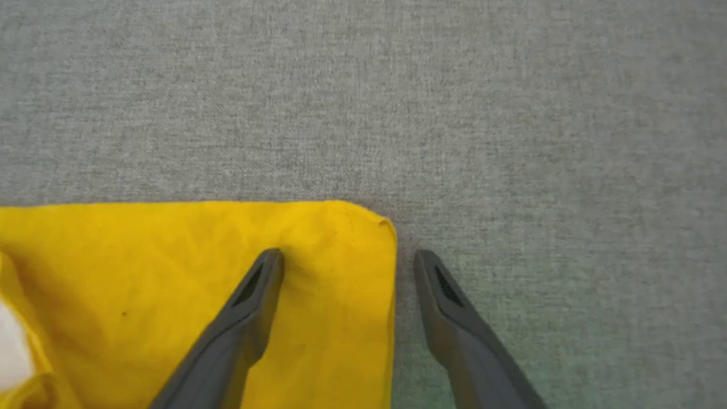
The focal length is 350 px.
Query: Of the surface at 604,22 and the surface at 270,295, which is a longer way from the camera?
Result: The surface at 604,22 is further.
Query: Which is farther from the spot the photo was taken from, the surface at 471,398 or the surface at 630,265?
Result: The surface at 630,265 is deeper.
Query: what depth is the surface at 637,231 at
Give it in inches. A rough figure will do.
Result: Close to 4 inches.
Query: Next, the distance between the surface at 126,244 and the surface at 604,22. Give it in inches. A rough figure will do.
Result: About 7 inches.
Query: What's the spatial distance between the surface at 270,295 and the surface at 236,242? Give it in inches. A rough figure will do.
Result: 1 inch or so.
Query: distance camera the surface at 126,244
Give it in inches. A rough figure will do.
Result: Around 4 inches.
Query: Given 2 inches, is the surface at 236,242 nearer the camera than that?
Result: No.
